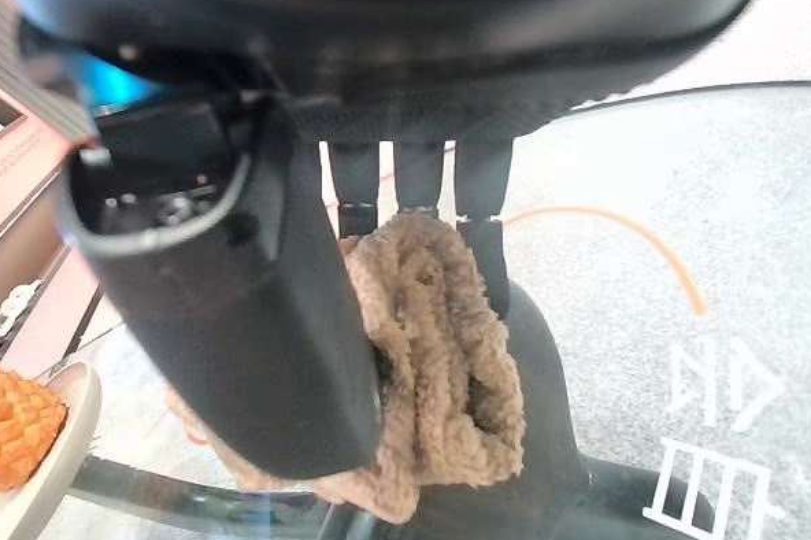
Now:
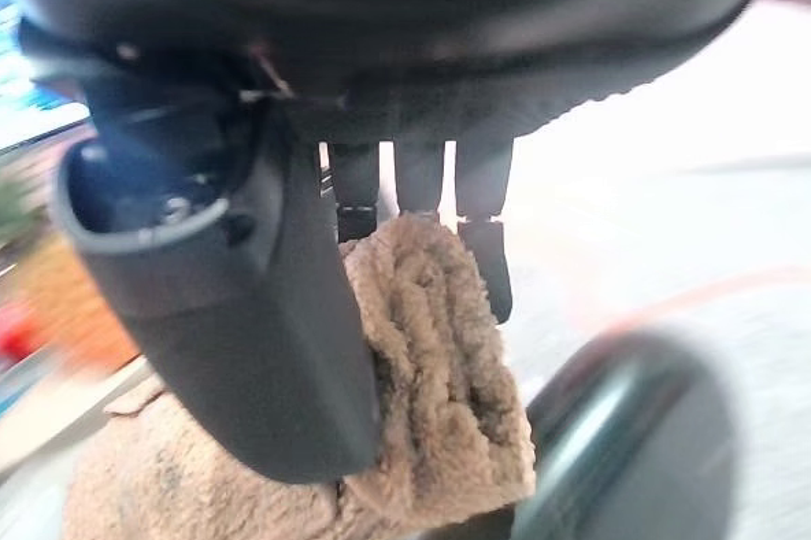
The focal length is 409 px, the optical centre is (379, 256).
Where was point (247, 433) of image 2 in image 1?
on the gripper
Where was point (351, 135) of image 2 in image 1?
on the gripper
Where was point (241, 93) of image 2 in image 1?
on the gripper
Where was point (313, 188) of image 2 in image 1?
on the gripper
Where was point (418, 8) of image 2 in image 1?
on the gripper
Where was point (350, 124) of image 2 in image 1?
on the gripper
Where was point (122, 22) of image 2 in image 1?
on the gripper
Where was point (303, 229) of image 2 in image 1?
on the gripper
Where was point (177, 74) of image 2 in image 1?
on the gripper
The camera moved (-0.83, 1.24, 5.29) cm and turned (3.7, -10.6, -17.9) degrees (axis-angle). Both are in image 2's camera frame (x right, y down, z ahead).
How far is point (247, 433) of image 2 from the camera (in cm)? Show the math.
Same point in image 1: it moves with the camera, so can't triangulate
Estimated depth ≈ 7.1 cm
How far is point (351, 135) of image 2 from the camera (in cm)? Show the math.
Same point in image 1: it moves with the camera, so can't triangulate
Estimated depth ≈ 6.4 cm
